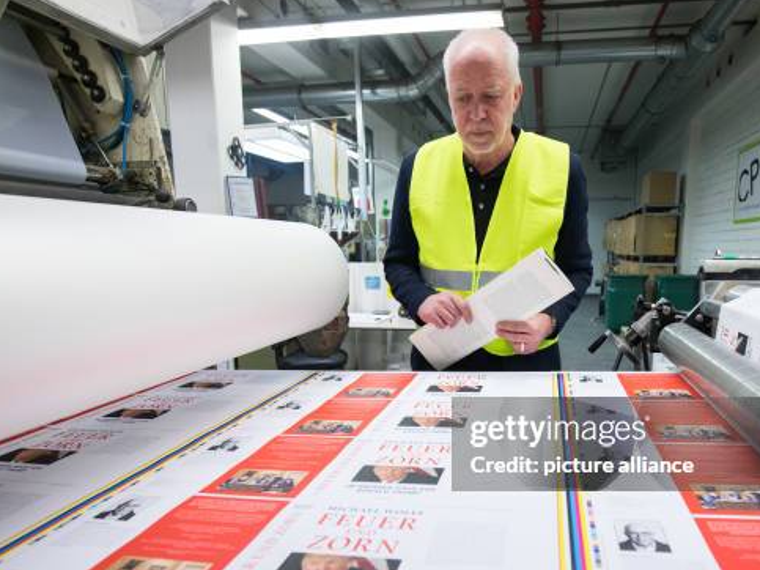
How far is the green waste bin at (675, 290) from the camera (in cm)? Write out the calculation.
Edge pixels: (656, 292), (699, 292)
True size ≈ 36.0 cm
Apparent size = 699 - 656 = 43 px
Focal length ≈ 550 px
Depth = focal length * true size / apparent size = 550 * 36.0 / 43 = 460.5 cm
